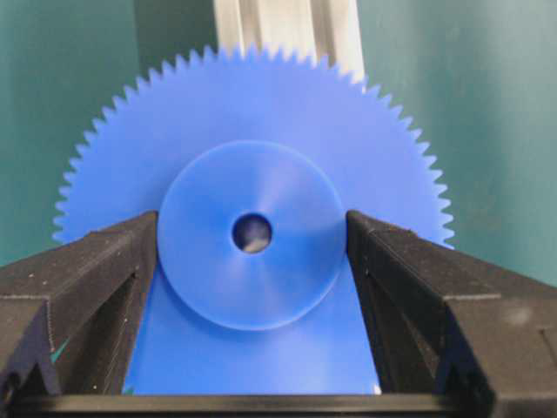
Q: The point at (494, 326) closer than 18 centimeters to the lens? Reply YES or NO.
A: YES.
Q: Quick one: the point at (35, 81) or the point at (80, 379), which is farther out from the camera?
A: The point at (35, 81) is further.
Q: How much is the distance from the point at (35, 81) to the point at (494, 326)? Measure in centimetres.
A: 20.7 centimeters
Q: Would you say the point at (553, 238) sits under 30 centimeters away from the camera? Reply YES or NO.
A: YES.
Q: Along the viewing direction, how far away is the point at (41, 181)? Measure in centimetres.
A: Estimated at 23.3 centimeters.
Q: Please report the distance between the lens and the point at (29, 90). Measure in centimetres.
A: It's about 23.1 centimeters away.
